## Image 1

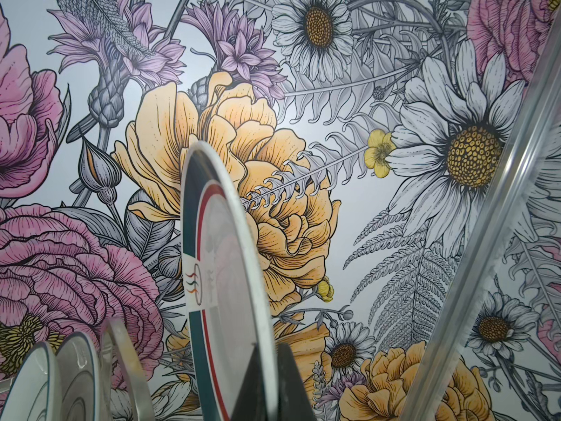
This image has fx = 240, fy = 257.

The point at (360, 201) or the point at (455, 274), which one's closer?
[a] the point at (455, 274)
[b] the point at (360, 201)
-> b
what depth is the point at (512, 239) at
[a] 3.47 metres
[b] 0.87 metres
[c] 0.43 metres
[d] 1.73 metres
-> c
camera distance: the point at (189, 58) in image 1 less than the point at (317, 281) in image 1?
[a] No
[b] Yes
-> b
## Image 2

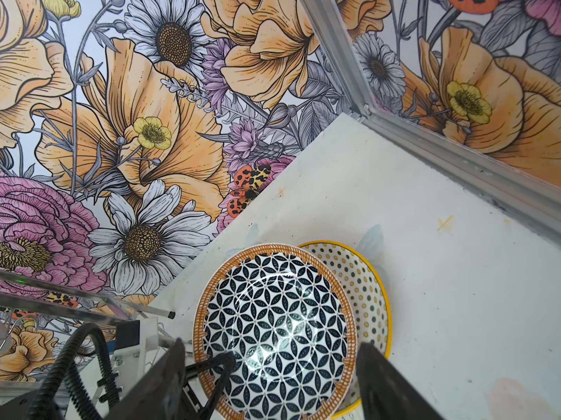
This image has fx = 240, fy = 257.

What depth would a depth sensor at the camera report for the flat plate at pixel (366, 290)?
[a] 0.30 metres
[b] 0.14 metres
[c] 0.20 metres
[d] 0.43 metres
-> a
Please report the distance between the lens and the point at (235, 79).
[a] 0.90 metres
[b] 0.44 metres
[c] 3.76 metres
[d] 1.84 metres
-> b
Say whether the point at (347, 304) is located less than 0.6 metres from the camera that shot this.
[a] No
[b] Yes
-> b
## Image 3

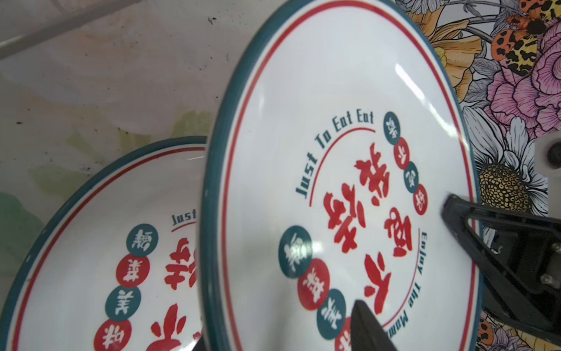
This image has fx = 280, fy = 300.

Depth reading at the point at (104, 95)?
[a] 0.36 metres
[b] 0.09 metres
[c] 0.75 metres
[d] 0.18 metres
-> d
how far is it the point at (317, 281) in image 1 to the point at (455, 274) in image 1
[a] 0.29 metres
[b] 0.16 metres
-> a
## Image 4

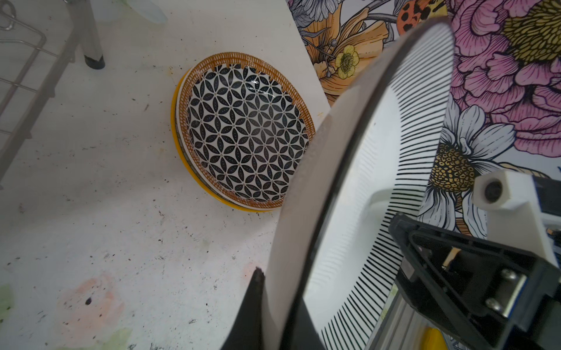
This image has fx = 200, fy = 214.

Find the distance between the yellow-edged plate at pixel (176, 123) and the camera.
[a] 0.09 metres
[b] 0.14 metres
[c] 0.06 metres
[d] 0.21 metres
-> d
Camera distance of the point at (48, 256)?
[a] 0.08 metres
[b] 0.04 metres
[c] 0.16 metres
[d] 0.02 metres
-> c
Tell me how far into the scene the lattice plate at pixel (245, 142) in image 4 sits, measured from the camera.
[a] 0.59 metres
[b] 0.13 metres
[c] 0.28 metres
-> c
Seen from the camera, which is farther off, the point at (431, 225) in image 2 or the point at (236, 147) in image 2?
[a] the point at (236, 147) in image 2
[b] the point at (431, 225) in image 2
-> a
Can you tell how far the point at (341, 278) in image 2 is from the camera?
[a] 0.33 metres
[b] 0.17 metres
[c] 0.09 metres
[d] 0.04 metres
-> a
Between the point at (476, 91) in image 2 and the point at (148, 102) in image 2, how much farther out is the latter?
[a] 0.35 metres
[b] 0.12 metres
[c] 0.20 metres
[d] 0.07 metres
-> b
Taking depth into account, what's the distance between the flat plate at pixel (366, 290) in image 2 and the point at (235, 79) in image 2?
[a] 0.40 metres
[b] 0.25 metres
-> a
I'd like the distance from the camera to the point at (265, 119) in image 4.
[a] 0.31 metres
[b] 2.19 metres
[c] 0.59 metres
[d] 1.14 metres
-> a
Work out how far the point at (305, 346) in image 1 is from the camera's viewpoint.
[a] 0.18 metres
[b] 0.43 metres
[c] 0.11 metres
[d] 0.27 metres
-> b
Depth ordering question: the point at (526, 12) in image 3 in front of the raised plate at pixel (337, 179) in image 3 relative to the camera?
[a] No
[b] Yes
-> a
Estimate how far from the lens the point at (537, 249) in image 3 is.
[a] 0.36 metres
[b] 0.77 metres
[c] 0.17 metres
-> c
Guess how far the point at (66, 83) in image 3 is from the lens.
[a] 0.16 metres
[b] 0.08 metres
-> a
